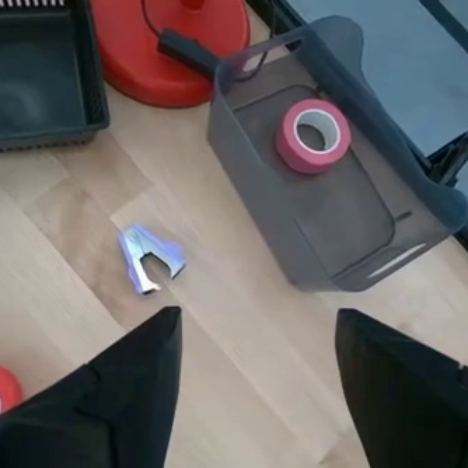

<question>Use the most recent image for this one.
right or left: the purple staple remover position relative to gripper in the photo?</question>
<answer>left</answer>
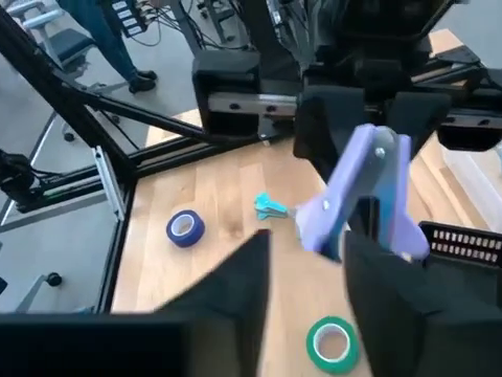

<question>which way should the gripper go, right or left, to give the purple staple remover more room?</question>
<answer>left</answer>
